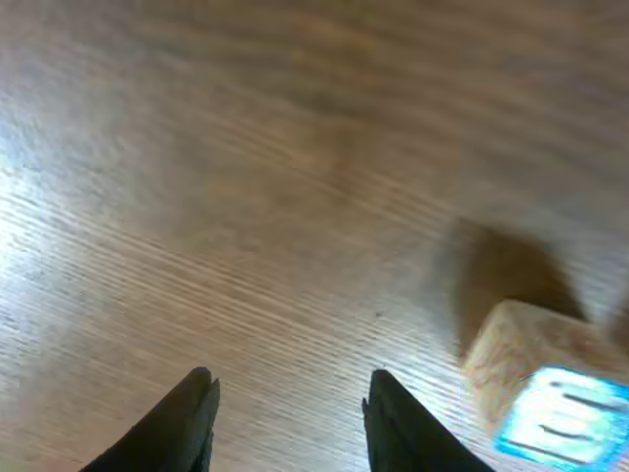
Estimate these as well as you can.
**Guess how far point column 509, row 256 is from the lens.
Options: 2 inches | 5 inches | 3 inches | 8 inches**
5 inches

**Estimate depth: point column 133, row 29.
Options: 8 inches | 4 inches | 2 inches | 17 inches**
4 inches

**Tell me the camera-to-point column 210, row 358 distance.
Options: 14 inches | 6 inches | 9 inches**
6 inches

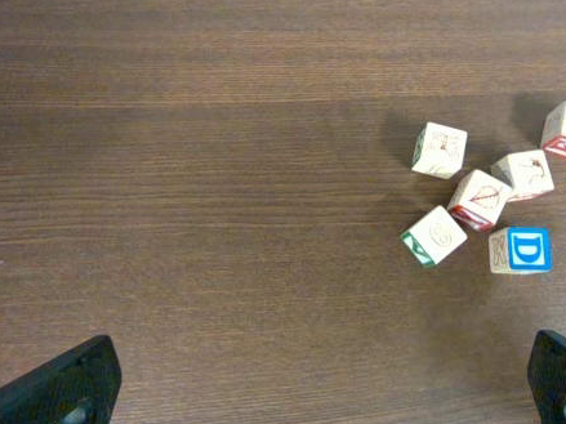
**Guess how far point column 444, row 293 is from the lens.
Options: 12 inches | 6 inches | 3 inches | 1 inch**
12 inches

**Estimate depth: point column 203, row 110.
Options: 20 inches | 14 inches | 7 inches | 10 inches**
14 inches

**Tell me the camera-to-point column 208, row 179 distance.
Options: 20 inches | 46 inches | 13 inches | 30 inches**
13 inches

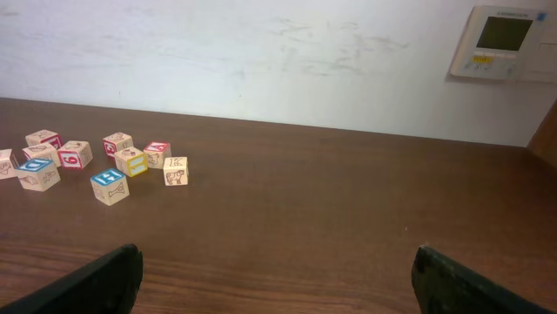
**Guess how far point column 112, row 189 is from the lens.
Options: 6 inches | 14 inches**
14 inches

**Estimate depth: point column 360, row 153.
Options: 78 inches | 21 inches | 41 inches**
21 inches

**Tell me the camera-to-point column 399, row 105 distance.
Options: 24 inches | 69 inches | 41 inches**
24 inches

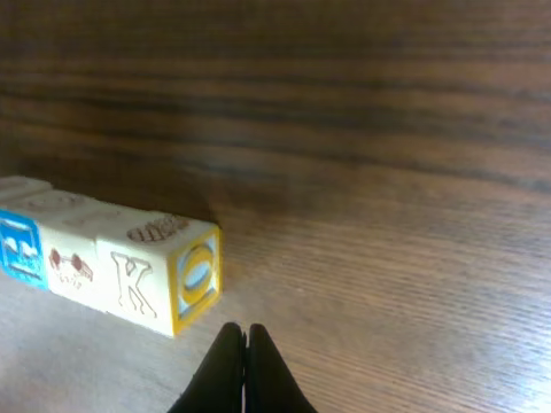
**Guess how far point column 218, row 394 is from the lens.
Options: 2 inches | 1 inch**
2 inches

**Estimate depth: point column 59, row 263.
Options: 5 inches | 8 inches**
5 inches

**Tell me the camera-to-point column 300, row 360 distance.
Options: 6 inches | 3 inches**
6 inches

